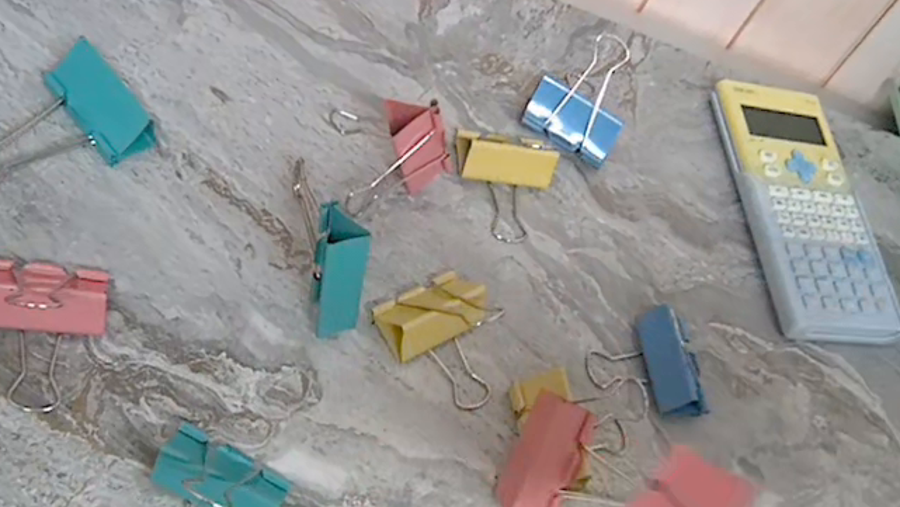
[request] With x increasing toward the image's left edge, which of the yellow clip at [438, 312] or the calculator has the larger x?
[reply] the yellow clip
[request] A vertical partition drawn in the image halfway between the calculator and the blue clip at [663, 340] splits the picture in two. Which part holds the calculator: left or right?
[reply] right
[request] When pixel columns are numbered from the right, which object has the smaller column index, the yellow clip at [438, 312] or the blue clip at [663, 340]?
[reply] the blue clip
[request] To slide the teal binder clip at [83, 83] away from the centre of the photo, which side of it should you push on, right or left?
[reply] right
